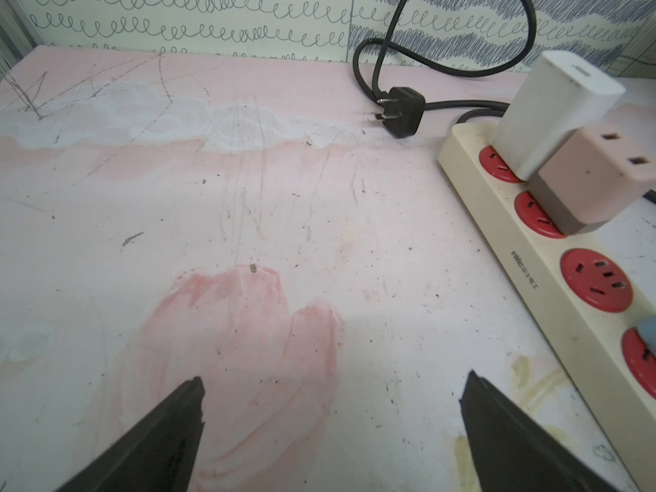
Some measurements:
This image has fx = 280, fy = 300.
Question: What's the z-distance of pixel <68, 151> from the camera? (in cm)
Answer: 22.4

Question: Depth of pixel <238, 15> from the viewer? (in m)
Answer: 0.333

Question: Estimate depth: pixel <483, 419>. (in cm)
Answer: 8.7

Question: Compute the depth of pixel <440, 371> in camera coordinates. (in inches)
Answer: 6.0

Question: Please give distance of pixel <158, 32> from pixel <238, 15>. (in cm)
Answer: 10.3

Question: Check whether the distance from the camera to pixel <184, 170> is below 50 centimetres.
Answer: Yes.

